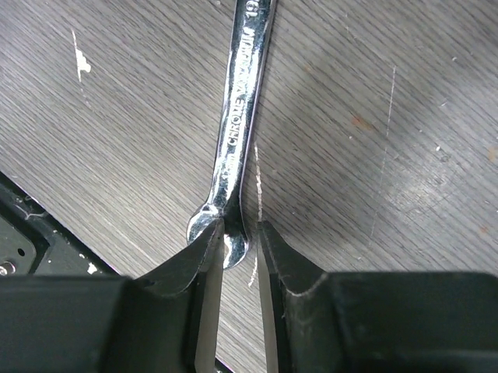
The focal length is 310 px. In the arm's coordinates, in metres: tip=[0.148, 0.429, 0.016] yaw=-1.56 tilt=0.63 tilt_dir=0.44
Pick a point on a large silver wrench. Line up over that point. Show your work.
Large silver wrench: pixel (253, 19)
Spot straight below the gripper: (240, 226)
Gap right in the picture ~ 0.007 m
Gap up in the picture ~ 0.090 m
Picture right, in the arm's axes = (cos(yaw), sin(yaw)) = (cos(-1.56), sin(-1.56)) = (0.011, -1.000)
Picture up, in the arm's axes = (-sin(yaw), cos(yaw)) = (1.000, 0.011)
Move = gap right * picture right + gap up * picture up = 0.007 * (0.011, -1.000) + 0.090 * (1.000, 0.011) = (0.090, -0.006) m
Target = tip + move = (0.148, 0.429) + (0.090, -0.006) = (0.238, 0.423) m
Length of the move = sqrt(0.090**2 + (-0.006)**2) = 0.090 m
Already lined up (within 0.02 m)? 0.090 >= 0.02, so no
